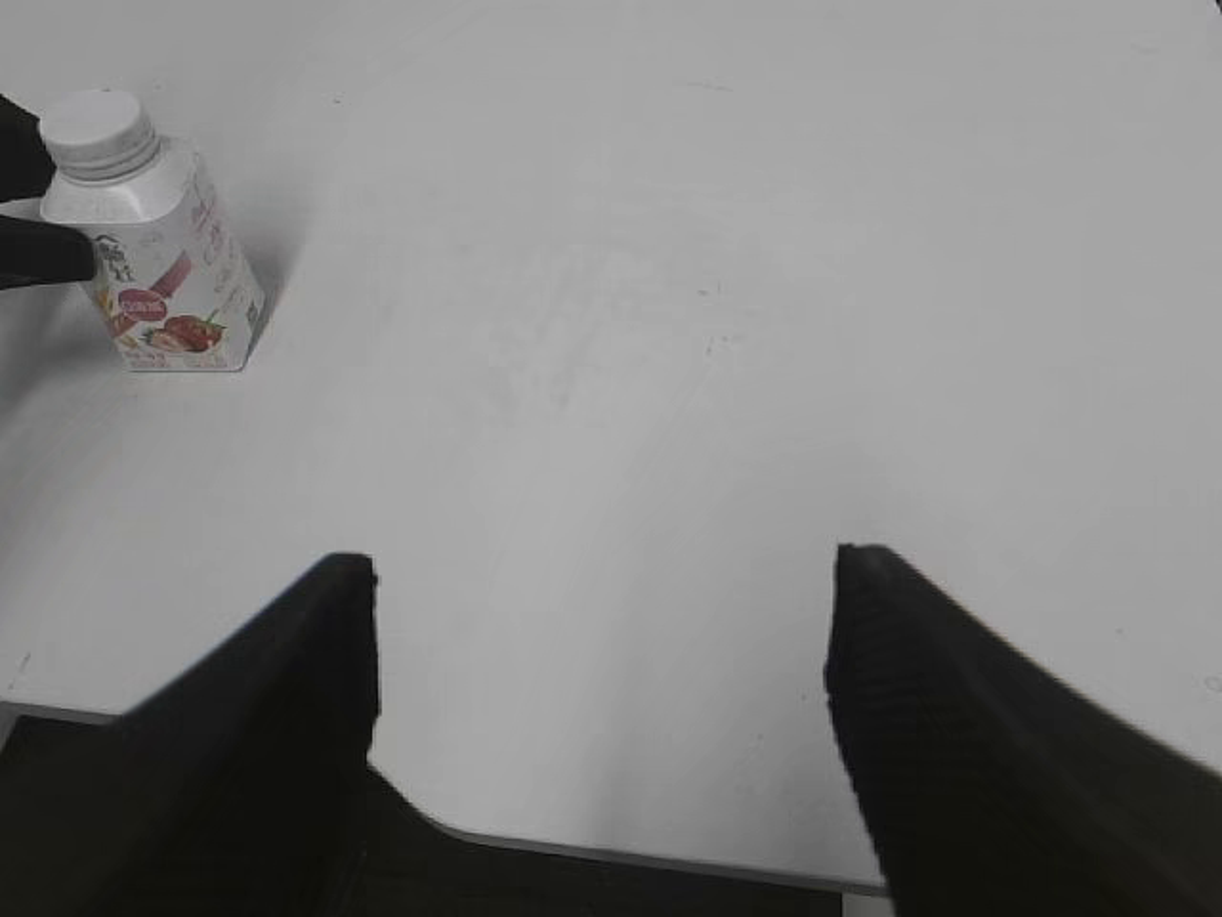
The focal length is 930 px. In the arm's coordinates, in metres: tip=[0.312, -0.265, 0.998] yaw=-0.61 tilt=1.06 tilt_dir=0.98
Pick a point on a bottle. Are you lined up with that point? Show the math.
Bottle: pixel (163, 258)
Spot straight below the gripper: (615, 915)
Error right in the picture ≈ -0.181 m
Error up in the picture ≈ 0.237 m
Picture right, in the arm's axes = (cos(yaw), sin(yaw)) = (cos(-0.61), sin(-0.61)) = (0.820, -0.573)
Picture up, in the arm's axes = (-sin(yaw), cos(yaw)) = (0.573, 0.820)
Move = error right · picture right + error up · picture up = -0.181 · (0.820, -0.573) + 0.237 · (0.573, 0.820) = (-0.013, 0.298) m
New position = tip + move = (0.312, -0.265) + (-0.013, 0.298) = (0.299, 0.033) m
Length of the move = √((-0.013)² + 0.298²) = 0.298 m
Lined up (within 0.02 m)? 0.298 ≥ 0.02, so no
